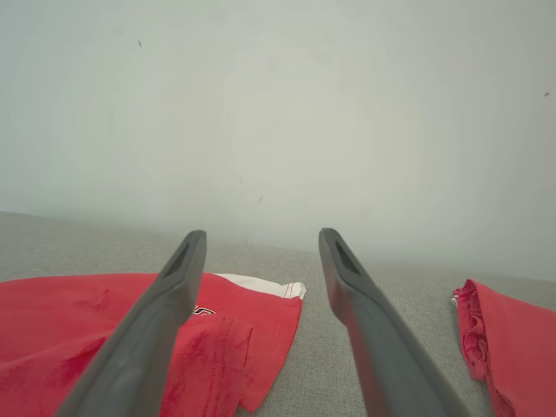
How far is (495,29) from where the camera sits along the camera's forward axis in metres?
0.352

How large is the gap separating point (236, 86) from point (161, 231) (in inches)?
12.51

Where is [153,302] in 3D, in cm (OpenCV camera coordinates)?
(-3.3, 2.5, 7.3)

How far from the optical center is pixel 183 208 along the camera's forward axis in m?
0.539

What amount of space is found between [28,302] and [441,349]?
1.150ft

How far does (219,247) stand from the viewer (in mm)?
374

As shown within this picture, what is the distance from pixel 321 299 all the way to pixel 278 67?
32.1 cm

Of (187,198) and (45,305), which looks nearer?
(45,305)

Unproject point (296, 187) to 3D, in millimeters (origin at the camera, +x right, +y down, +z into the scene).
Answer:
(31, -35, 483)

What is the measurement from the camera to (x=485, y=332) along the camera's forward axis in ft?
0.731

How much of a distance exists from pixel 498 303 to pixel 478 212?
0.244 metres

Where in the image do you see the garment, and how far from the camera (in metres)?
(47, 329), 0.197 metres

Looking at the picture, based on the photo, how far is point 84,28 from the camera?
43.6 cm

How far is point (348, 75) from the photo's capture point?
1.321 feet

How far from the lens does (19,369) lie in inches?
5.86

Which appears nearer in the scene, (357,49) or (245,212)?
(357,49)

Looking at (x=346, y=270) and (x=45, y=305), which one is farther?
(x=45, y=305)

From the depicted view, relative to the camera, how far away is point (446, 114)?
40.0 cm
